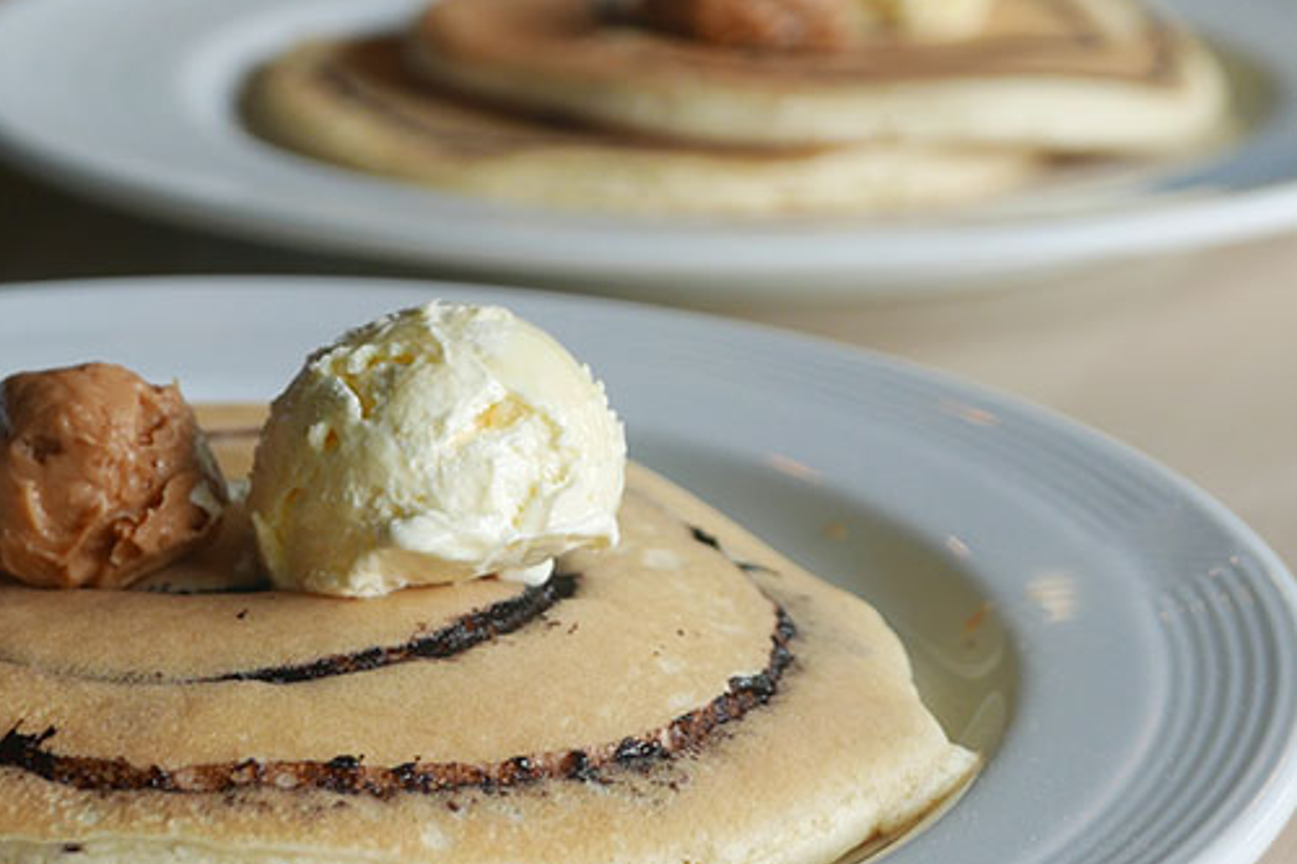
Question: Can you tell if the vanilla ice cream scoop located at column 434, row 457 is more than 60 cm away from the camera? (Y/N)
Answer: N

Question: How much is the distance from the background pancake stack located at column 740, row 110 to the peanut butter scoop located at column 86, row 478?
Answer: Measured point to point, the background pancake stack located at column 740, row 110 and the peanut butter scoop located at column 86, row 478 are 24.9 cm apart.

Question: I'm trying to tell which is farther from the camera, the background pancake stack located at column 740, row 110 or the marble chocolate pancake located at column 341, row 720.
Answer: Out of the background pancake stack located at column 740, row 110 and the marble chocolate pancake located at column 341, row 720, the one further from the camera is the background pancake stack.

